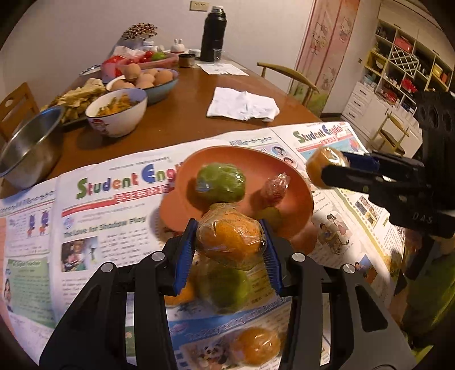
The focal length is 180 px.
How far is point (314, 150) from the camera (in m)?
0.31
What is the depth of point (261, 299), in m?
0.14
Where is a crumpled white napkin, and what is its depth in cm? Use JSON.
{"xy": [242, 107], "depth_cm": 36.6}
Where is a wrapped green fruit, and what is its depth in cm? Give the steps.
Location: (220, 182)
Endpoints: (194, 183), (245, 183)
Size in the image = 245 - 194 = 51 px
Physical size ~ 5.2 cm
Depth = focal length * physical size / size in the image = 180 * 5.2 / 51 = 18.4 cm
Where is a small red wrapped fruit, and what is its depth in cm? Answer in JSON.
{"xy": [276, 186], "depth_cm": 18.8}
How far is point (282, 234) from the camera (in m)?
0.17
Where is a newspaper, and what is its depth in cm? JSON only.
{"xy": [99, 199], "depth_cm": 17.0}
